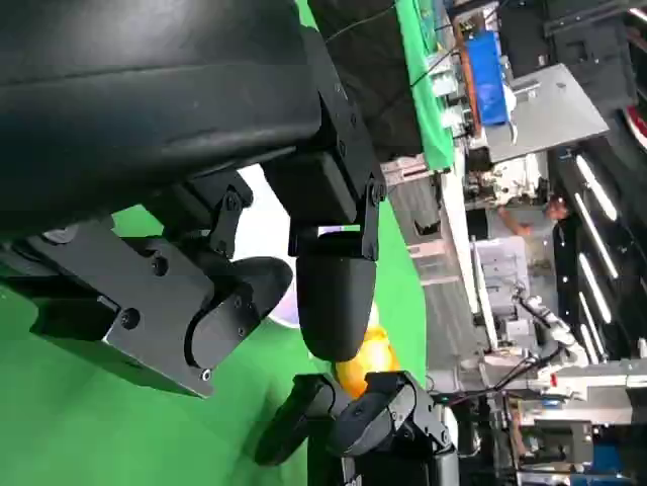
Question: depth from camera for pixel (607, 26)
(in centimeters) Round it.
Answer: 210 centimeters.

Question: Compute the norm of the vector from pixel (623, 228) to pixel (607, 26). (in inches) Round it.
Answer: 135 inches.

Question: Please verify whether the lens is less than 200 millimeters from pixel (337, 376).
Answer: No.

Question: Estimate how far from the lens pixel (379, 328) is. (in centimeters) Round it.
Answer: 40 centimeters.

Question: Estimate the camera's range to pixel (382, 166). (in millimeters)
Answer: 1180 millimeters.

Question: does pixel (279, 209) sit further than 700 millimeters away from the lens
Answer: No.

